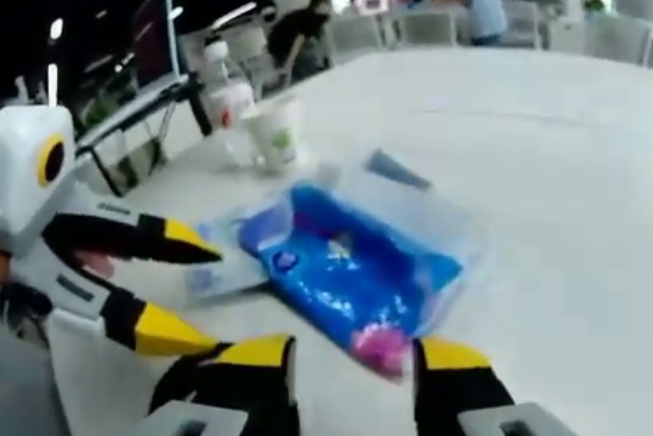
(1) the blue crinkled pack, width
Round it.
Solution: 7 cm
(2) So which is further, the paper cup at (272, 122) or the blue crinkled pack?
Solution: the paper cup
